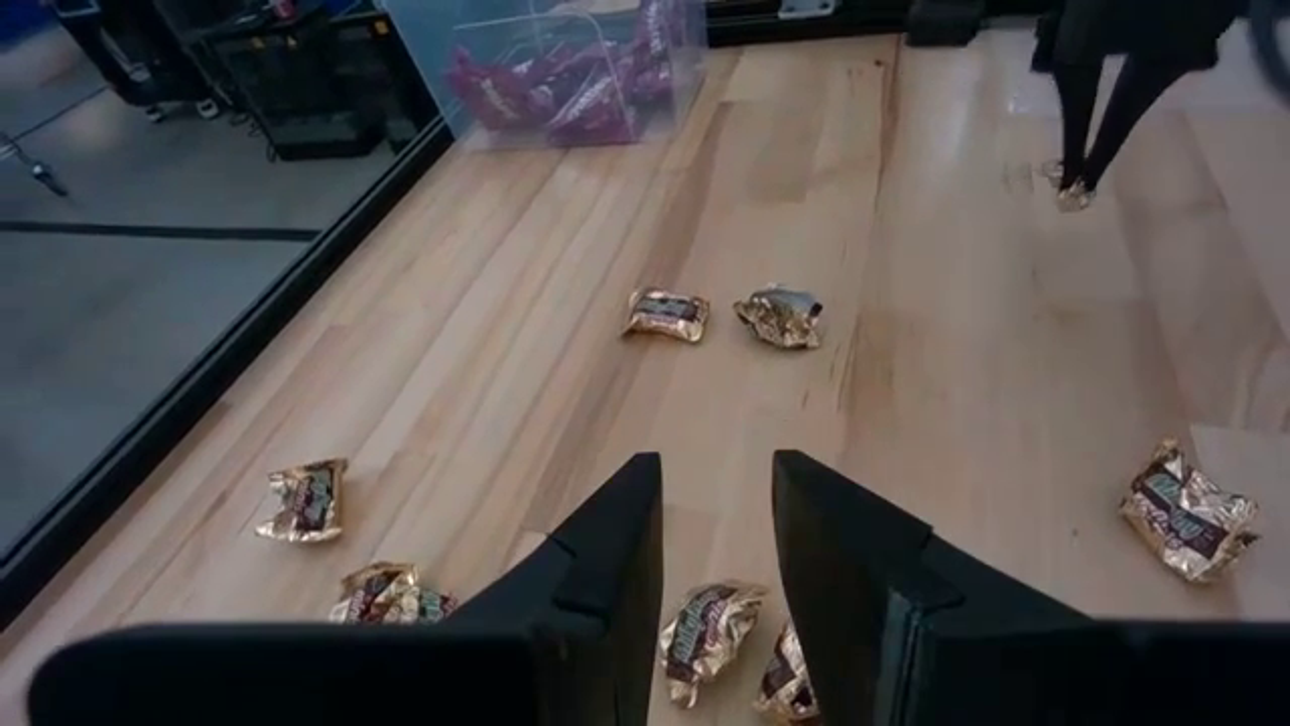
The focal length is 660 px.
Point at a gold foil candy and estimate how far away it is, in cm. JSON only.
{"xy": [307, 485], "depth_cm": 32.6}
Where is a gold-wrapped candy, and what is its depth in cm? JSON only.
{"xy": [1190, 517], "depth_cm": 23.5}
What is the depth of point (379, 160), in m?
2.630
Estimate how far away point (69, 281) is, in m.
2.444
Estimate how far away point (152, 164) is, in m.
3.121
